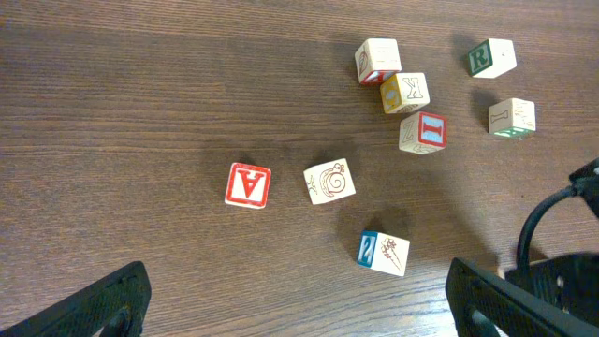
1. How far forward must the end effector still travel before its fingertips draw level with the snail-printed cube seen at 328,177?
Roughly 146 mm.
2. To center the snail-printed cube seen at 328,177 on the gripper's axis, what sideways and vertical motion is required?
23 mm to the right, then 41 mm down.
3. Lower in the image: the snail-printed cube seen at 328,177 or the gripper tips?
The gripper tips.
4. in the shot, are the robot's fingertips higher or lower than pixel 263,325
Higher.
